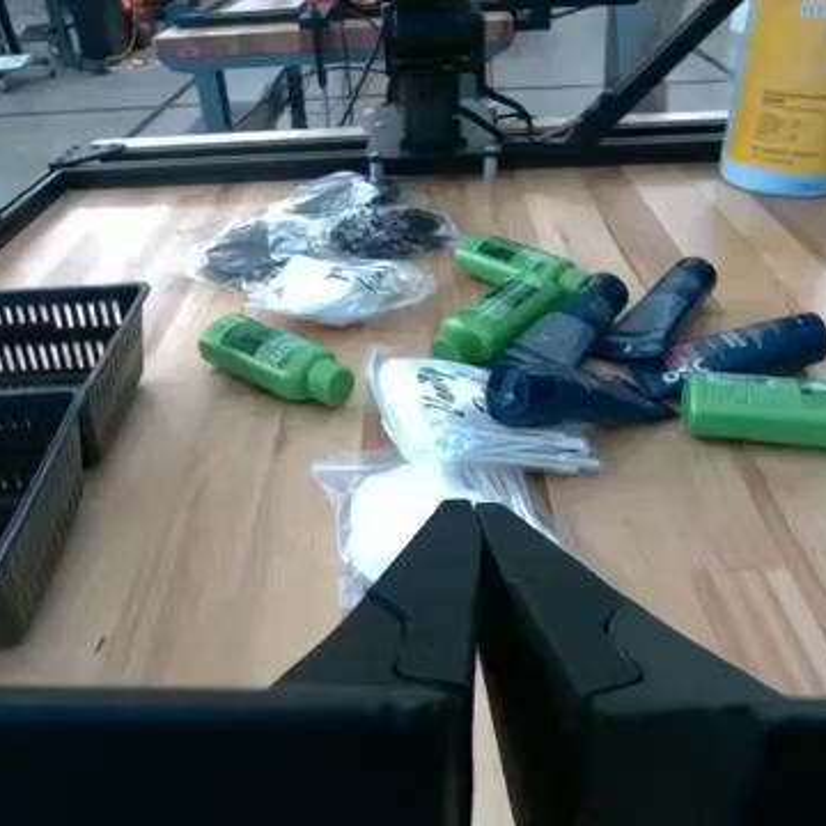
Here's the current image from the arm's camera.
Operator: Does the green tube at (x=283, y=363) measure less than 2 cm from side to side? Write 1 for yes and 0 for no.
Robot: 0
